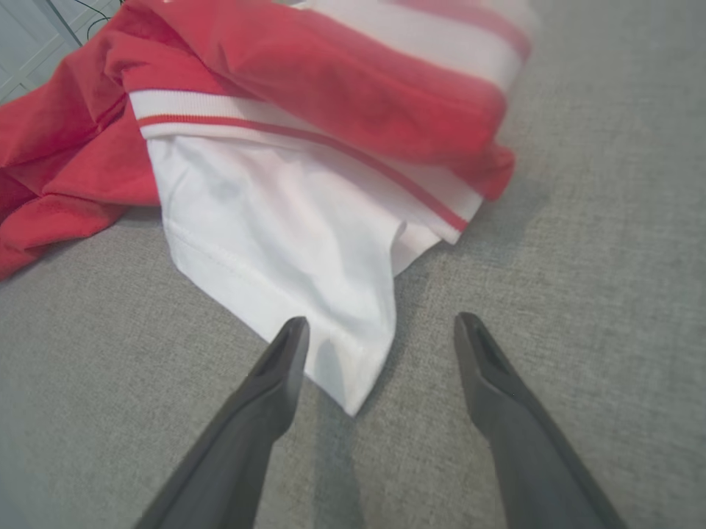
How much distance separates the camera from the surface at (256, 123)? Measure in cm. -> roughly 13.8 centimetres
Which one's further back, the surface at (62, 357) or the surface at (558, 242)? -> the surface at (62, 357)
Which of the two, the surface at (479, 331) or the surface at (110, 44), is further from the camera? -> the surface at (110, 44)
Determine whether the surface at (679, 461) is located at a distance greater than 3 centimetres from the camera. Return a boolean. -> true
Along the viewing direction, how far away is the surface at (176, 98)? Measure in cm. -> roughly 14.3 centimetres
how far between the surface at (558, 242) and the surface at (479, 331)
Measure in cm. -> roughly 3.4 centimetres
